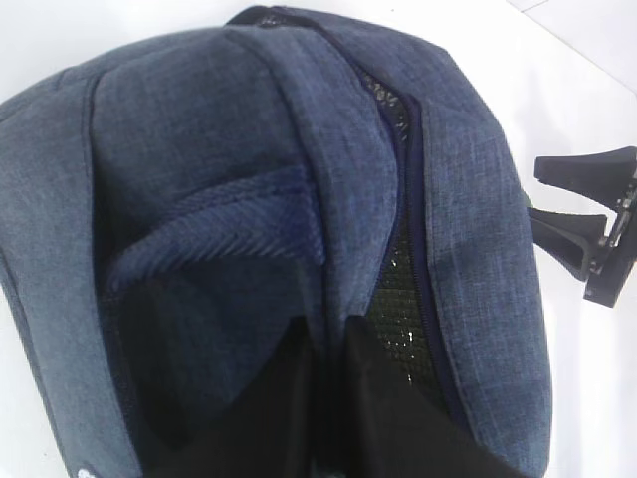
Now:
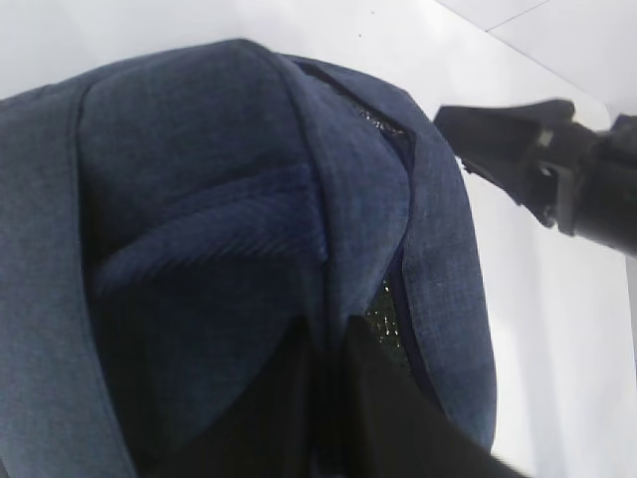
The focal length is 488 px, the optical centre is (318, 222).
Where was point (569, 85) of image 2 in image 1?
[605, 73]
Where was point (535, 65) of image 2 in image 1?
[572, 50]
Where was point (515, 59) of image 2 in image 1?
[551, 43]
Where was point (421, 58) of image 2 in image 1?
[456, 38]
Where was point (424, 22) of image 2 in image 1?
out of view
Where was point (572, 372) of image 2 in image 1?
[588, 373]
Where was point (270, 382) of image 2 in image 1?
on the gripper
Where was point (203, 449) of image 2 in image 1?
on the gripper
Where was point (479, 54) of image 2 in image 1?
[515, 36]
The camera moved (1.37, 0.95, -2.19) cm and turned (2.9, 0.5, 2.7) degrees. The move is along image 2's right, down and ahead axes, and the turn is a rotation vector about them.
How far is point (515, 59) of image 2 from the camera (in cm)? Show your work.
Same point in image 1: (551, 43)
Lens distortion: small
Corrected for the turn = (551, 43) rotated by (-2.9, -0.5, -2.7) degrees = (534, 61)
Disparity in x = 534 - 515 = 19 px
Pixels from centre = 534 - 318 = 216 px
Depth = (focal length * move right - pixels from centre * move ahead) / disparity = (488 * 1.37 - 216 * (-2.19)) / 19 = (668.56 - (-473.04)) / 19 = 1141.6 / 19 = 60.1 cm
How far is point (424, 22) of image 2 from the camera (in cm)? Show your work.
Same point in image 1: out of view, so can't triangulate
Estimated depth ≈ 49.8 cm
